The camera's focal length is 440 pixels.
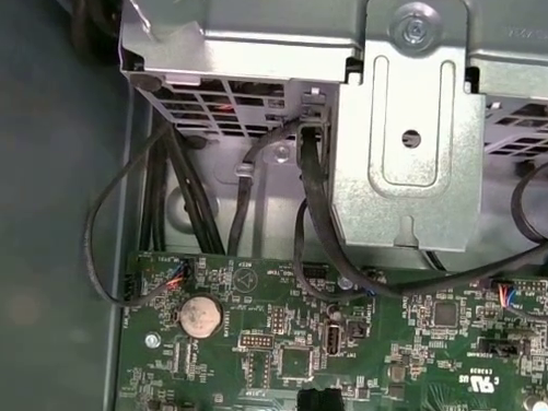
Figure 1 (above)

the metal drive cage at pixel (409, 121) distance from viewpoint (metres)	0.140
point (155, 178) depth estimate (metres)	0.239
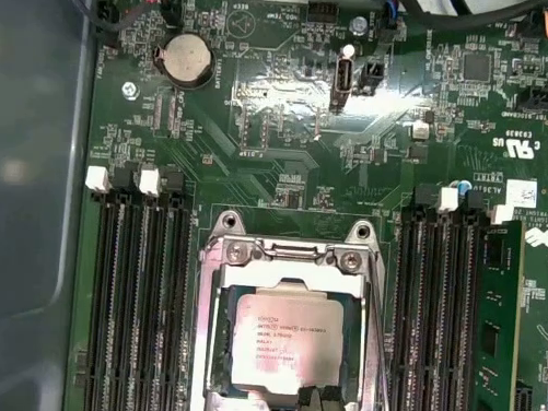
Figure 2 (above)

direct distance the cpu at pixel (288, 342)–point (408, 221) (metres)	0.070
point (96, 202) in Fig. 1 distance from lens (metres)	0.187
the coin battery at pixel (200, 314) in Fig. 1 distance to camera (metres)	0.212
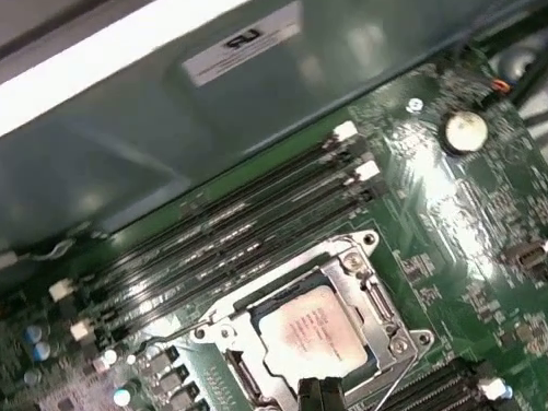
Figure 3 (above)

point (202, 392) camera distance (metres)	0.209
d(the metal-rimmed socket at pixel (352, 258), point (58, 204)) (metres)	0.126
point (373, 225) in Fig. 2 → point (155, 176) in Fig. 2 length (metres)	0.090
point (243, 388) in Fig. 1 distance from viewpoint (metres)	0.214
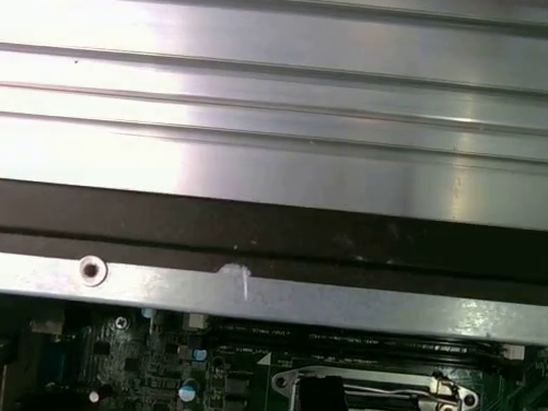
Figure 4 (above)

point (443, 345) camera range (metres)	0.210
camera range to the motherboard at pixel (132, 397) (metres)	0.215
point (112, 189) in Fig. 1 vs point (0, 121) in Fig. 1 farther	point (112, 189) in Fig. 1
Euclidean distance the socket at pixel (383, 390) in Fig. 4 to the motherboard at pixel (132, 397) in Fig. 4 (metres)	0.125
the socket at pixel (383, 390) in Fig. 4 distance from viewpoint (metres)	0.207
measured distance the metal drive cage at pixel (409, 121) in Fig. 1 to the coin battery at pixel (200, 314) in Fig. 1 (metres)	0.134
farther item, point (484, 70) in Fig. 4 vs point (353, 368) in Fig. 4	point (484, 70) in Fig. 4
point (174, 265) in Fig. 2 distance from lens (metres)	0.179
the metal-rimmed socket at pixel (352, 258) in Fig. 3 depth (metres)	0.205
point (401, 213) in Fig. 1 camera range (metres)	0.138
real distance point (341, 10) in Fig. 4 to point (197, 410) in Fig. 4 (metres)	0.231
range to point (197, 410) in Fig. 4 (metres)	0.213
